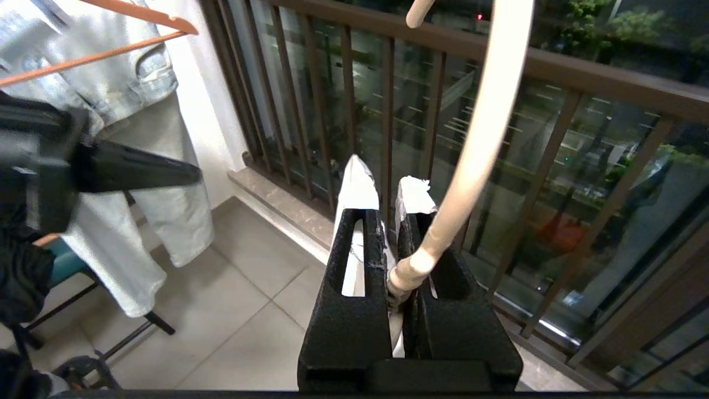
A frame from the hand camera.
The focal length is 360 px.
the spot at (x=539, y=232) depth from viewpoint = 81.3 centimeters
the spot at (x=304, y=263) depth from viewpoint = 168.7 centimeters
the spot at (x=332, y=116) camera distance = 109.3 centimeters
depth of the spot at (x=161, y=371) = 139.7 centimeters
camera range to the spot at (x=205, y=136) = 152.5 centimeters
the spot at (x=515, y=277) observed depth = 96.4 centimeters
